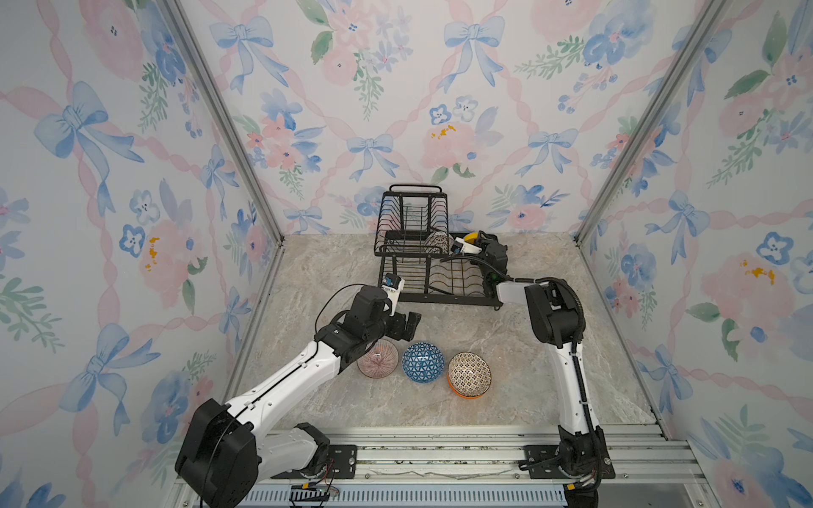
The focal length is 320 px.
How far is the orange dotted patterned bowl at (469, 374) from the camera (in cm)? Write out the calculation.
Edge pixels: (459, 395), (479, 354)
Real size ≈ 12.1 cm
Size in the image = √((479 - 459)² + (395 - 354)²) = 46 px
Distance from the camera = focal length · real size / size in the image = 320 · 12.1 / 46 = 84.2 cm
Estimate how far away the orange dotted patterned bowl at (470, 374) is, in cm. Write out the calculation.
Edge pixels: (449, 364), (490, 385)
Real size ≈ 11.7 cm
Size in the image = √((490 - 449)² + (385 - 364)²) = 46 px
Distance from the camera = focal length · real size / size in the image = 320 · 11.7 / 46 = 81.4 cm
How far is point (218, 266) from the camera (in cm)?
88.8
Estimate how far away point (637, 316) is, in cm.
96.0
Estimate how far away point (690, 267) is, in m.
0.778
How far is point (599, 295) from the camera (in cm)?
111.5
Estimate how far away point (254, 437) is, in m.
0.410
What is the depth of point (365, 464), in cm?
76.0
